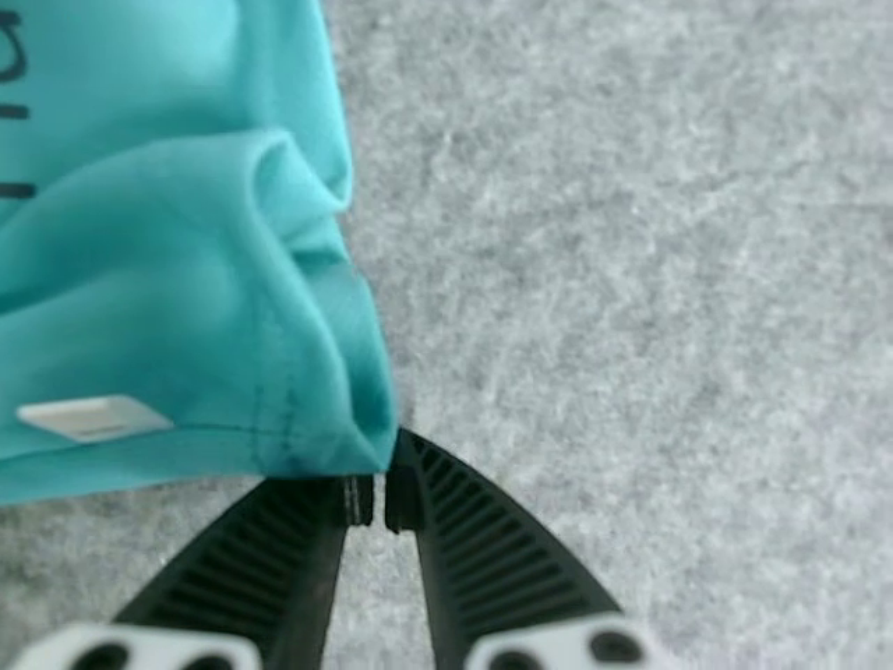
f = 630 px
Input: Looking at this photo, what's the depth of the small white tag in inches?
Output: The small white tag sits about 5.0 inches away.
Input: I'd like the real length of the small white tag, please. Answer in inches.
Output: It measures roughly 1.0 inches.
